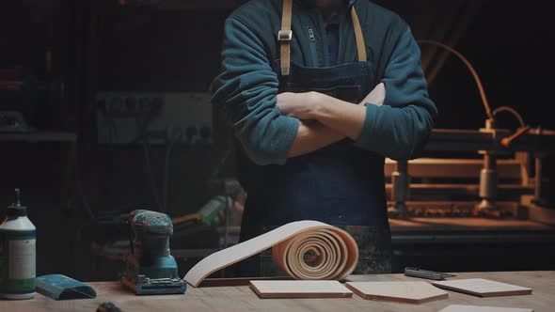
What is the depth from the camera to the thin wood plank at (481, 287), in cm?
266.3
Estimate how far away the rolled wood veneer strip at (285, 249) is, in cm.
272.7
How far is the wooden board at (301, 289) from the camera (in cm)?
258.6
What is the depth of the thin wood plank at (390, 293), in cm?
259.8
